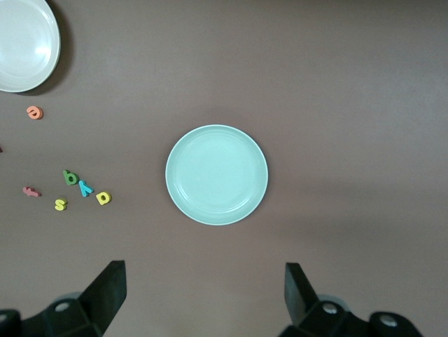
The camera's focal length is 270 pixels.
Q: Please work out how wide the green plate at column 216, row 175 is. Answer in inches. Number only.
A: 7.9
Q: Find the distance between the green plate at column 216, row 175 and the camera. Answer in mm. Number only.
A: 546
